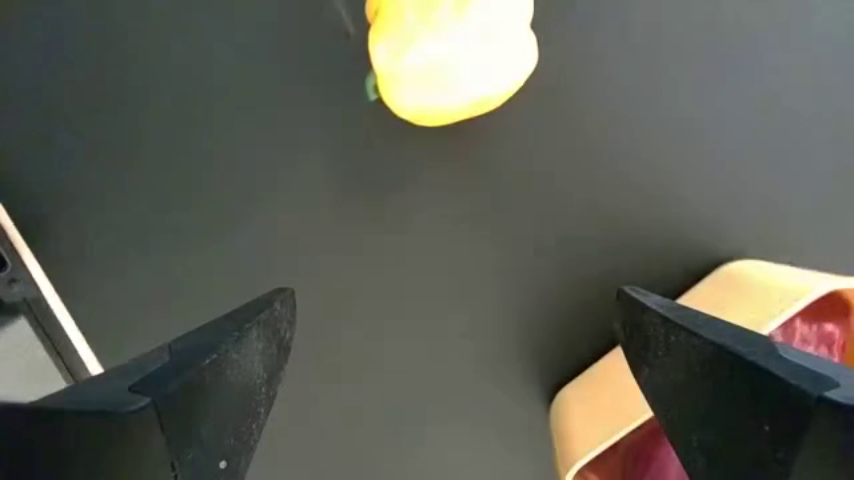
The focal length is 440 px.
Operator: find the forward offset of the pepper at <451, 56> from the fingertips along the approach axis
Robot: 11.0 centimeters
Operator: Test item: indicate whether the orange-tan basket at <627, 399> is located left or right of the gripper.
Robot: right
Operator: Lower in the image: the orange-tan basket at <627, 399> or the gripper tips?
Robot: the orange-tan basket at <627, 399>
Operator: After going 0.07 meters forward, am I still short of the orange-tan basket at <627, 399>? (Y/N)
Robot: Y
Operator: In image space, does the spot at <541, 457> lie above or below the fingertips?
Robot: below
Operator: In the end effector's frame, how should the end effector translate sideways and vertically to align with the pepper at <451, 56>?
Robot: 0.1 centimeters to the right, 6.5 centimeters up
